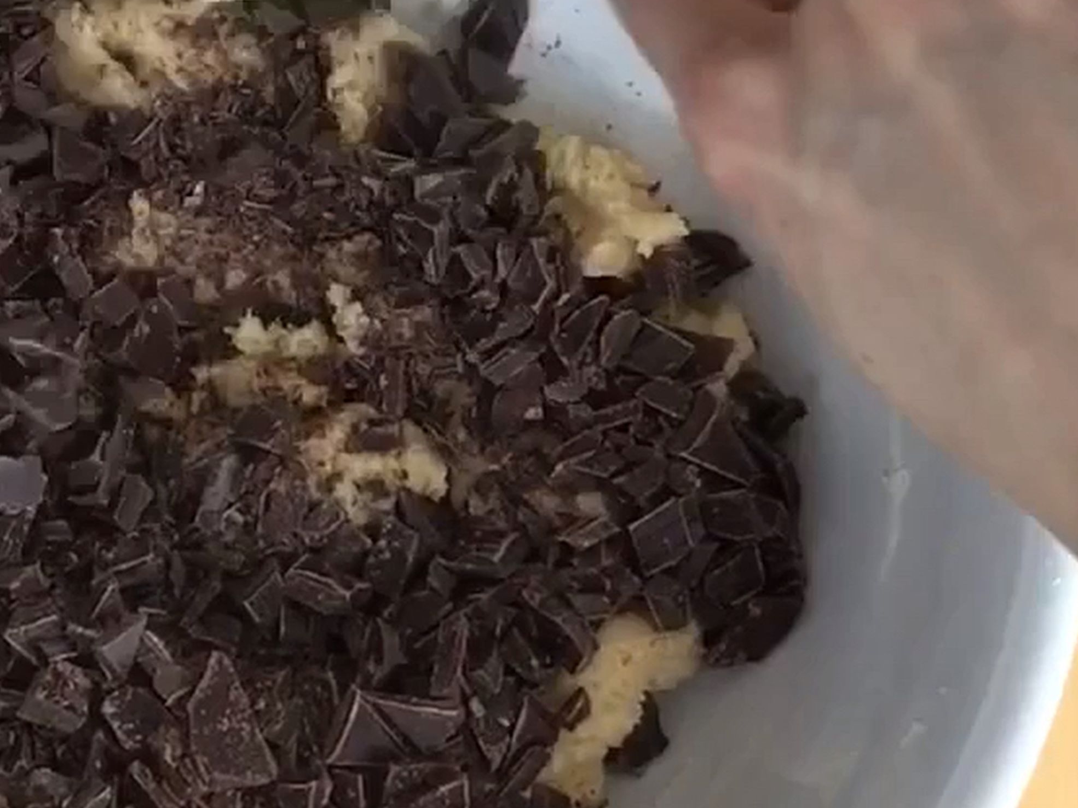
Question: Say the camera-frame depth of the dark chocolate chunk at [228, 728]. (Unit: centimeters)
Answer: Around 50.1 centimeters

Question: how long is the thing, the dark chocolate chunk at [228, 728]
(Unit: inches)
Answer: Around 0.9 inches

